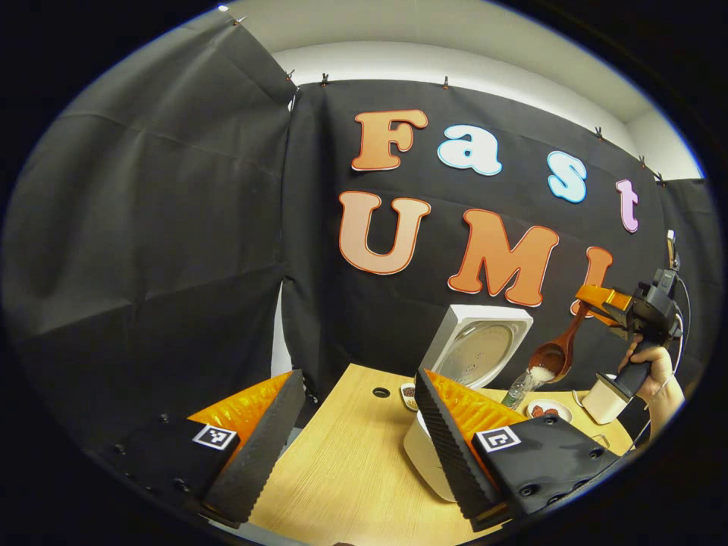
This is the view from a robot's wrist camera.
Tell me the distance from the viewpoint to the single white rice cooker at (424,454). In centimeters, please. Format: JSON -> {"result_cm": 32.2}
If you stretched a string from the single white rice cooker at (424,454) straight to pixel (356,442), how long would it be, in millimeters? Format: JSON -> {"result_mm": 177}
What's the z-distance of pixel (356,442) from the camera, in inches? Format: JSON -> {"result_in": 16.8}
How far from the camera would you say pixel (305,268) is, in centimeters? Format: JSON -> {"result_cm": 92.9}
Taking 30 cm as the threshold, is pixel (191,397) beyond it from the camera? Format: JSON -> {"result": true}
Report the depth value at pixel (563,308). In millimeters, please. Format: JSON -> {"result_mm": 649}
